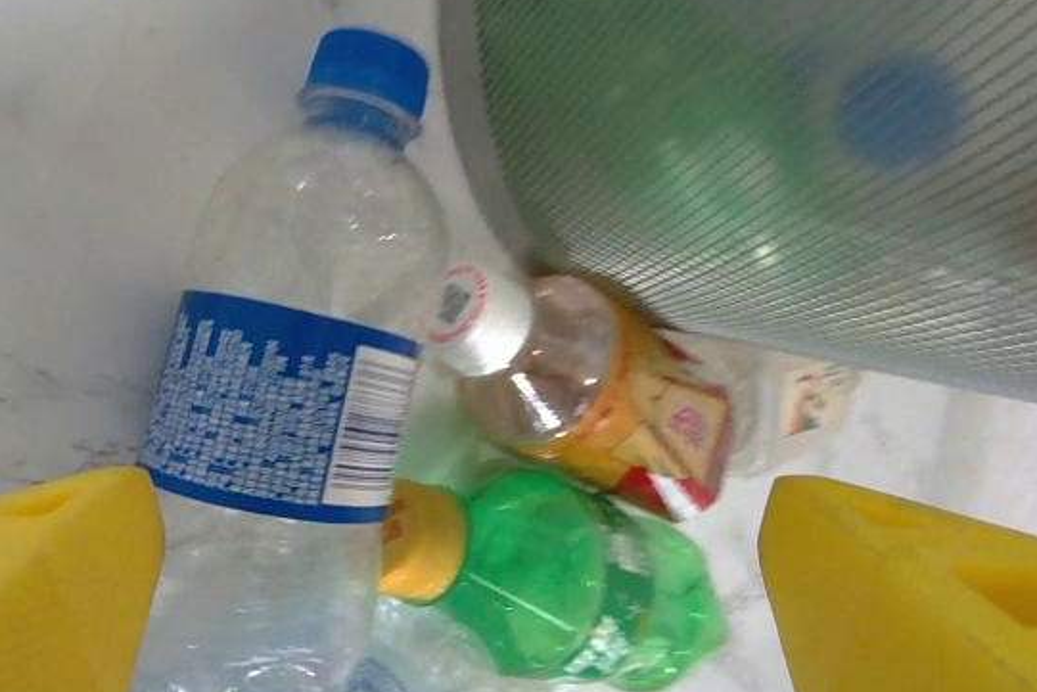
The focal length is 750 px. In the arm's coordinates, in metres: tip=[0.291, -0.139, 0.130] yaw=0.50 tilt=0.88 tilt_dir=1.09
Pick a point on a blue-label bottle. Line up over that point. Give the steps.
Blue-label bottle: pixel (296, 395)
Going straight down, the gripper lands at: (194, 405)
Offset right in the picture ≈ 0.016 m
Offset up in the picture ≈ 0.002 m
Picture right, in the arm's axes = (cos(yaw), sin(yaw)) = (cos(0.50), sin(0.50)) = (0.878, 0.479)
Picture up, in the arm's axes = (-sin(yaw), cos(yaw)) = (-0.479, 0.878)
Move = offset right × picture right + offset up × picture up = 0.016 × (0.878, 0.479) + 0.002 × (-0.479, 0.878) = (0.013, 0.009) m
Target = tip + move = (0.291, -0.139) + (0.013, 0.009) = (0.304, -0.130) m
Length of the move = √(0.013² + 0.009²) = 0.016 m
Lined up to begin with (within 0.02 m)? 0.016 < 0.02, so yes
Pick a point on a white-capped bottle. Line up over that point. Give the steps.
White-capped bottle: pixel (579, 392)
Going straight down, the gripper lands at: (194, 405)
Offset right in the picture ≈ 0.112 m
Offset up in the picture ≈ -0.012 m
Picture right, in the arm's axes = (cos(yaw), sin(yaw)) = (cos(0.50), sin(0.50)) = (0.878, 0.479)
Picture up, in the arm's axes = (-sin(yaw), cos(yaw)) = (-0.479, 0.878)
Move = offset right × picture right + offset up × picture up = 0.112 × (0.878, 0.479) + (-0.012) × (-0.479, 0.878) = (0.104, 0.043) m
Target = tip + move = (0.291, -0.139) + (0.104, 0.043) = (0.395, -0.096) m
Length of the move = √(0.104² + 0.043²) = 0.113 m
Lined up to begin with (within 0.02 m)? 0.113 ≥ 0.02, so no
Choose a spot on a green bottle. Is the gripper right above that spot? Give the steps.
Green bottle: pixel (579, 577)
Going straight down, the gripper lands at: (194, 405)
Offset right in the picture ≈ 0.106 m
Offset up in the picture ≈ -0.064 m
Picture right, in the arm's axes = (cos(yaw), sin(yaw)) = (cos(0.50), sin(0.50)) = (0.878, 0.479)
Picture up, in the arm's axes = (-sin(yaw), cos(yaw)) = (-0.479, 0.878)
Move = offset right × picture right + offset up × picture up = 0.106 × (0.878, 0.479) + (-0.064) × (-0.479, 0.878) = (0.124, -0.005) m
Target = tip + move = (0.291, -0.139) + (0.124, -0.005) = (0.415, -0.144) m
Length of the move = √(0.124² + (-0.005)²) = 0.124 m
Lined up (within 0.02 m)? 0.124 ≥ 0.02, so no
